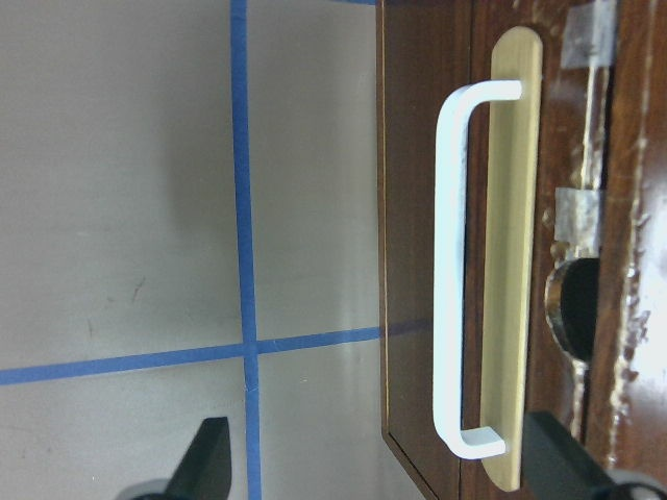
1. so is the white handle left of the tool tip or what
(yes/no)
No
2. What distance along the pointing axis separates the jaws from the white handle, in inches?
It's 2.2 inches.
3. What is the vertical displacement of the white handle from the gripper axis in the gripper frame, in inches?
Shift 1.4 inches down to line up.
